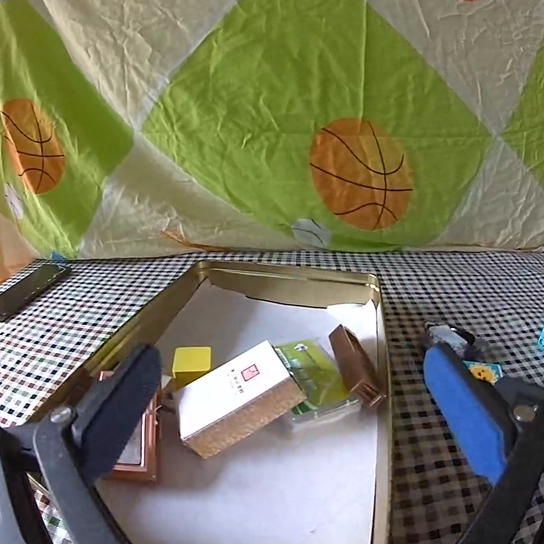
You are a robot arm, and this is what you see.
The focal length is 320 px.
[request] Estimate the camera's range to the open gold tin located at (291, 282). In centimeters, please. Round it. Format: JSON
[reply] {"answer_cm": 33}
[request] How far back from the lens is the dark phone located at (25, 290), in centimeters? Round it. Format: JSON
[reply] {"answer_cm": 34}
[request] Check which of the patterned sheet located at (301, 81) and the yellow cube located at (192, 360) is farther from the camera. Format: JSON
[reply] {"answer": "patterned sheet"}
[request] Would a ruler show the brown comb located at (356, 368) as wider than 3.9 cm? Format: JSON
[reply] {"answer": false}
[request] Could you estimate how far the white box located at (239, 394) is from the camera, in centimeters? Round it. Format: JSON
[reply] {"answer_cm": 17}
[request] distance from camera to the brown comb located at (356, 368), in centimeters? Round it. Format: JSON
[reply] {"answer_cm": 20}
